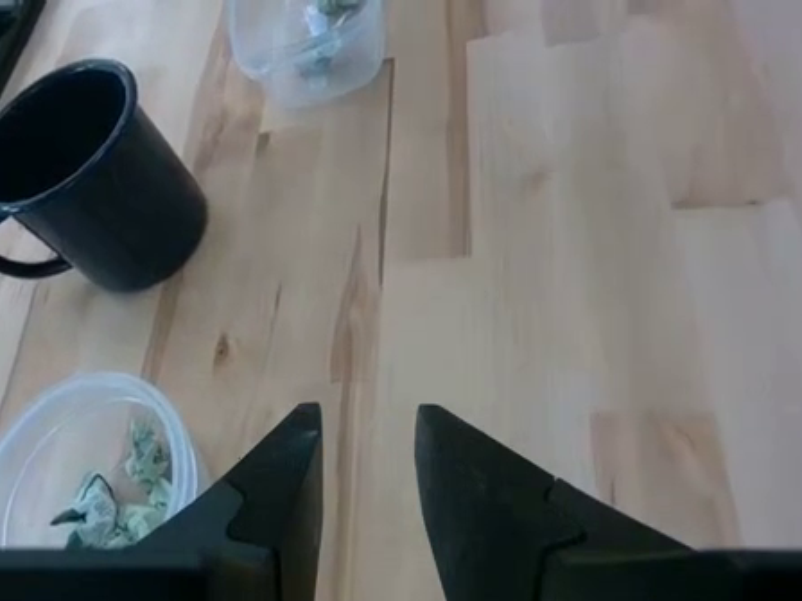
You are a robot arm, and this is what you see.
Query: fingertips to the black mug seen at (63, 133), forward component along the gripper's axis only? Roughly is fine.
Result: 0.25 meters
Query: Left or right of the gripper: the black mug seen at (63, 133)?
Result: left
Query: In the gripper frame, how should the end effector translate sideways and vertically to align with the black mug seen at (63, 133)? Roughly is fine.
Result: left 0.16 meters, up 0.05 meters
